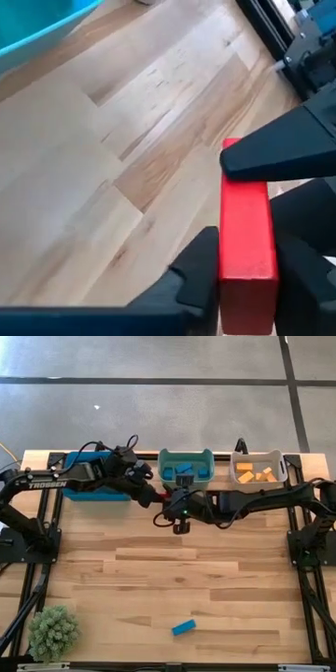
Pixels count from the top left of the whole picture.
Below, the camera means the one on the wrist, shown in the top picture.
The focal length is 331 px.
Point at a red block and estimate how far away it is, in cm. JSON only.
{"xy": [246, 244], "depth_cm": 8.4}
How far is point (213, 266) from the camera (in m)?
0.077
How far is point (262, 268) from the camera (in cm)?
7.9
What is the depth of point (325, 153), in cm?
10.2
